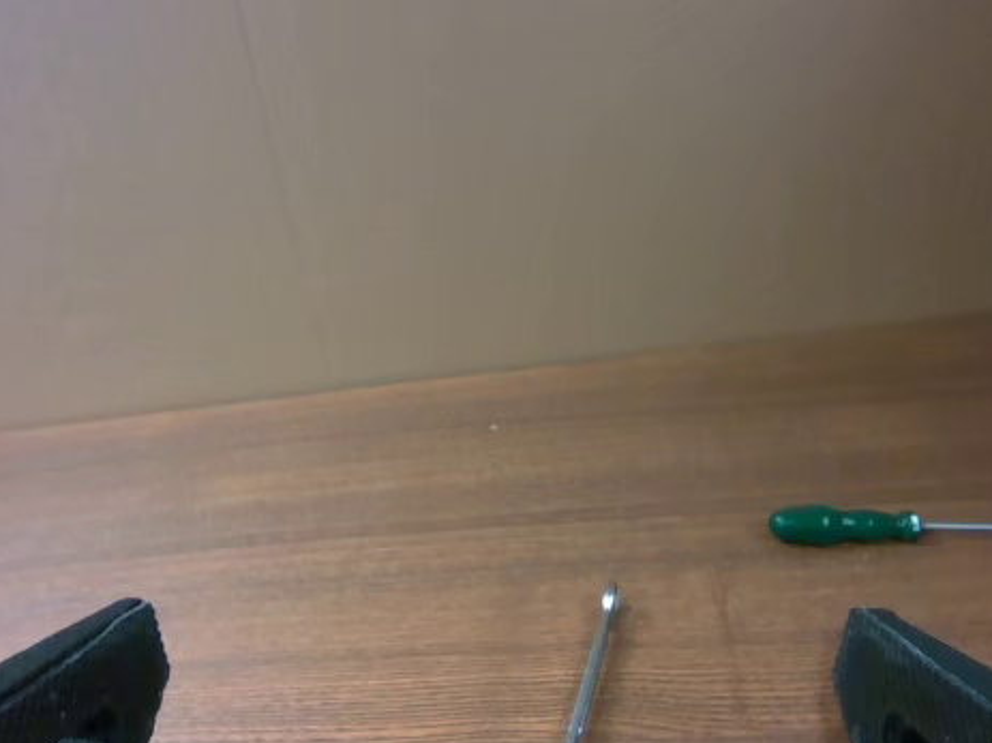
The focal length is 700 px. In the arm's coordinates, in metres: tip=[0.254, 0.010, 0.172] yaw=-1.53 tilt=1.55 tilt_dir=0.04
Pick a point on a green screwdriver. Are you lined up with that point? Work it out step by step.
Green screwdriver: pixel (813, 525)
Where the gripper would land, going straight down: below the picture
Gap right in the picture: about 0.142 m
Gap up in the picture: about 0.230 m
Picture right, in the arm's axes = (cos(yaw), sin(yaw)) = (cos(-1.53), sin(-1.53)) = (0.041, -0.999)
Picture up, in the arm's axes = (-sin(yaw), cos(yaw)) = (0.999, 0.041)
Move = gap right * picture right + gap up * picture up = 0.142 * (0.041, -0.999) + 0.230 * (0.999, 0.041) = (0.236, -0.132) m
Goal = tip + move = (0.254, 0.010) + (0.236, -0.132) = (0.490, -0.122) m
Distance to move = sqrt(0.236^2 + (-0.132)^2) = 0.270 m
Lined up (within 0.02 m)? 0.270 >= 0.02, so no
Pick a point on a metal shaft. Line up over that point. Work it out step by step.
Metal shaft: pixel (583, 696)
Where the gripper would land, going straight down: below the picture
Gap right in the picture: about 0.009 m
Gap up in the picture: about 0.143 m
Picture right, in the arm's axes = (cos(yaw), sin(yaw)) = (cos(-1.53), sin(-1.53)) = (0.041, -0.999)
Picture up, in the arm's axes = (-sin(yaw), cos(yaw)) = (0.999, 0.041)
Move = gap right * picture right + gap up * picture up = 0.009 * (0.041, -0.999) + 0.143 * (0.999, 0.041) = (0.143, -0.003) m
Goal = tip + move = (0.254, 0.010) + (0.143, -0.003) = (0.397, 0.007) m
Distance to move = sqrt(0.143^2 + (-0.003)^2) = 0.143 m
Lined up already (within 0.02 m)? 0.143 >= 0.02, so no
